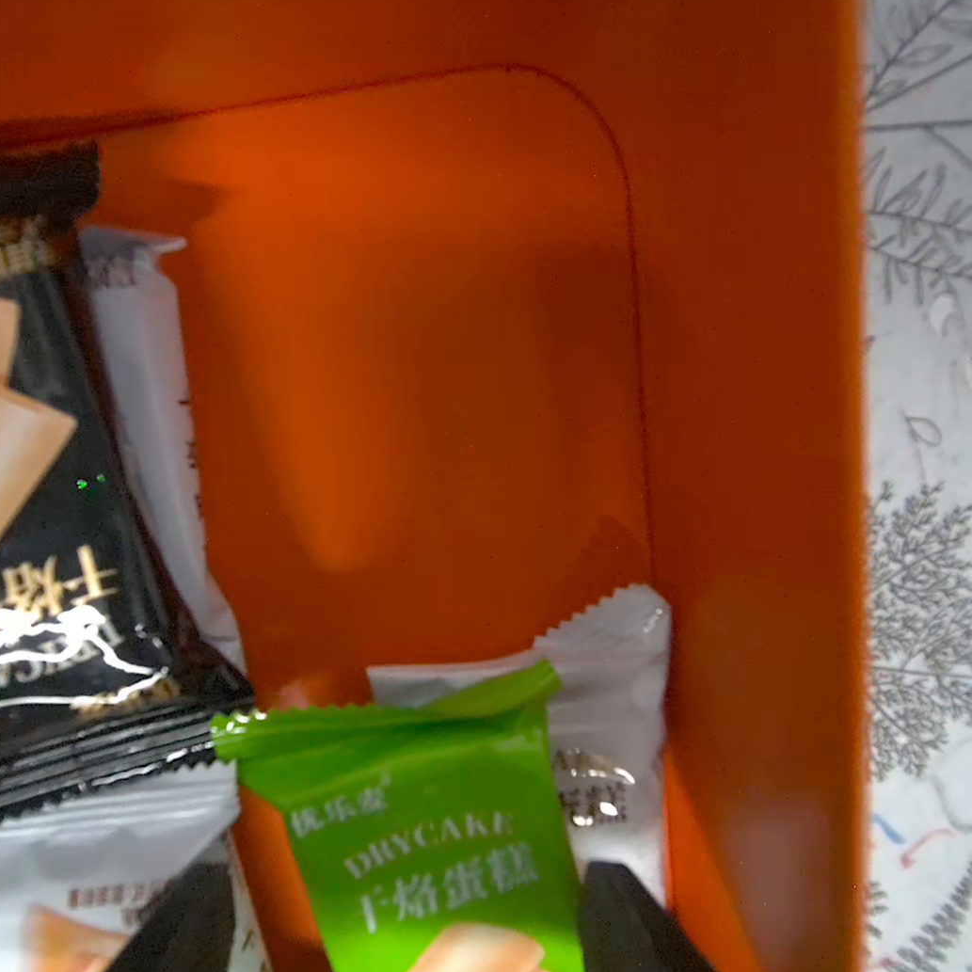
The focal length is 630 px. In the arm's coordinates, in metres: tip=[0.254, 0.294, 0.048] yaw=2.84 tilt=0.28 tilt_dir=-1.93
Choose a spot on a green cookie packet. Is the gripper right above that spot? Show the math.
Green cookie packet: pixel (441, 950)
Where the gripper would land: (409, 877)
Offset right in the image ≈ 0.006 m
Offset up in the image ≈ -0.013 m
Image right, in the arm's axes = (cos(yaw), sin(yaw)) = (cos(2.84), sin(2.84)) = (-0.955, 0.297)
Image up, in the arm's axes = (-sin(yaw), cos(yaw)) = (-0.297, -0.955)
Move = offset right × image right + offset up × image up = 0.006 × (-0.955, 0.297) + (-0.013) × (-0.297, -0.955) = (-0.002, 0.014) m
Goal = tip + move = (0.254, 0.294) + (-0.002, 0.014) = (0.252, 0.308) m
Distance to move = √((-0.002)² + 0.014²) = 0.014 m
Lined up (within 0.02 m)? 0.014 < 0.02, so yes
